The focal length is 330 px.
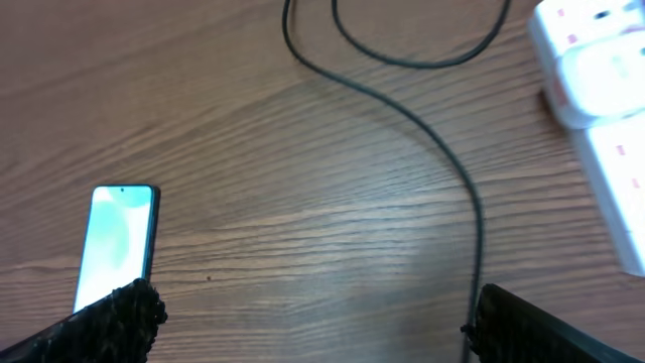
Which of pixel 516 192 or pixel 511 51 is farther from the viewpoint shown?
pixel 511 51

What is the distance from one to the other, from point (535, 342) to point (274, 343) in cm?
23.3

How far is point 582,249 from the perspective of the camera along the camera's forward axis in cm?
22.6

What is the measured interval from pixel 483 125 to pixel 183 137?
273 millimetres

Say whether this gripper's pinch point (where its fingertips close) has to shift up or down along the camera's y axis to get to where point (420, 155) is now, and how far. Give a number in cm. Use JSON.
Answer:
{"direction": "up", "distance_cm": 5.4}

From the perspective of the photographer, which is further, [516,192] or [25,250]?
[25,250]

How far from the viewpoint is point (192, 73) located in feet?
1.108

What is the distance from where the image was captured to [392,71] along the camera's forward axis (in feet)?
0.937

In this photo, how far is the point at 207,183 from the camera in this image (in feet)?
1.012

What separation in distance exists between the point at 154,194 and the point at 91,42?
0.726 ft

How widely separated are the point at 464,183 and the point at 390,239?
0.072 meters

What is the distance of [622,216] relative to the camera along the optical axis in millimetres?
207

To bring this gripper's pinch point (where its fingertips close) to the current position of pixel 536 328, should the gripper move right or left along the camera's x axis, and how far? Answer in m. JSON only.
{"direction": "right", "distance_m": 0.047}

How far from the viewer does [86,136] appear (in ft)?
1.169

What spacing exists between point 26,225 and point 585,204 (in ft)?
1.716

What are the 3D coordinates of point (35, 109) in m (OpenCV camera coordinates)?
(-0.337, -0.084, 0.384)

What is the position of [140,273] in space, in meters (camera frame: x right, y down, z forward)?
(-0.164, 0.086, 0.297)

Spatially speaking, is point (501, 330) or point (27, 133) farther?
point (27, 133)

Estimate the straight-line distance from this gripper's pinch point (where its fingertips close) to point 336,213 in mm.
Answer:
179

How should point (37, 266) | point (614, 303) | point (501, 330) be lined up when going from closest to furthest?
1. point (501, 330)
2. point (614, 303)
3. point (37, 266)

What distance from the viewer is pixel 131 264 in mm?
301

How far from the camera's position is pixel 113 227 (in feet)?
1.029

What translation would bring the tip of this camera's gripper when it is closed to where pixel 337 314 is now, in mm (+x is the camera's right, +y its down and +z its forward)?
(14, 71, 163)

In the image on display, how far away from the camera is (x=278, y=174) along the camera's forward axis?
29.3cm

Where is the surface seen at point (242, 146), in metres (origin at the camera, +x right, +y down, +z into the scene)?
(-0.073, -0.031, 0.307)

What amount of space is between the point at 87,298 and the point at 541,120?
42.5 centimetres

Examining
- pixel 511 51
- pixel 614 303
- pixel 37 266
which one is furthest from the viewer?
pixel 37 266
